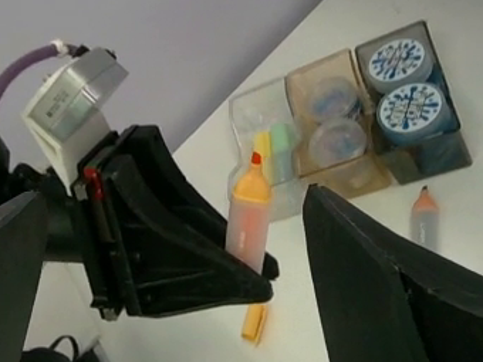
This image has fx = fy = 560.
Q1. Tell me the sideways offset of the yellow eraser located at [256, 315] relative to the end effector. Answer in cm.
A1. 6.8 cm to the right

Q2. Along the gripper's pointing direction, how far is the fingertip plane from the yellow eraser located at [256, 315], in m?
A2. 0.134 m

